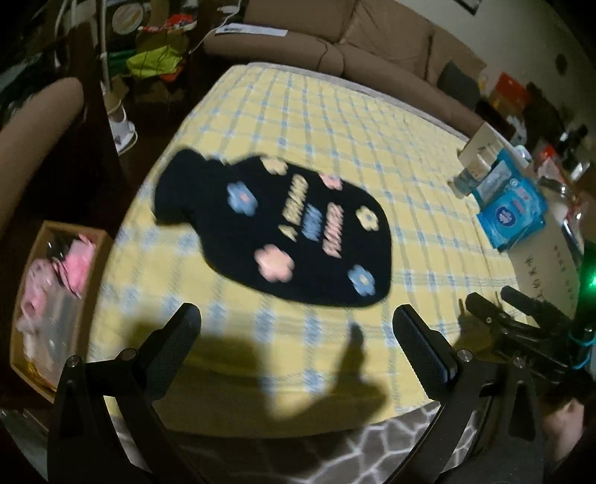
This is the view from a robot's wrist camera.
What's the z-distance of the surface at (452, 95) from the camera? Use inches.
I'd say 40.8 in.
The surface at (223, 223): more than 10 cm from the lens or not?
yes
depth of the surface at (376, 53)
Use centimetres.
Estimated at 96.6 cm.
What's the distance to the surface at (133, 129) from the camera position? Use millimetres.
Looks like 743 mm.
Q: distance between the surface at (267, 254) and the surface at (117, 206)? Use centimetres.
Estimated: 73.4 cm.
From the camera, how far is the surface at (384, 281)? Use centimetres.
The surface at (384, 281) sits about 16.1 cm away.
